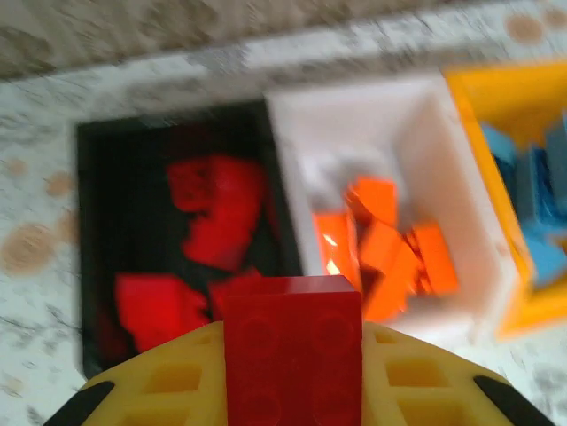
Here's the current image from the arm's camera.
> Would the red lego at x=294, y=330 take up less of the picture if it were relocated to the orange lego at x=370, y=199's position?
yes
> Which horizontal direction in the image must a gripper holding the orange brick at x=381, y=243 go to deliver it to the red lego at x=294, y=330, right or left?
left
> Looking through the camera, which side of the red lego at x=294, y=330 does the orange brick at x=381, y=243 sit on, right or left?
right
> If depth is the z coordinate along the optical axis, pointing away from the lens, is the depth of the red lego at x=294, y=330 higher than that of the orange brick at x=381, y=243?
no
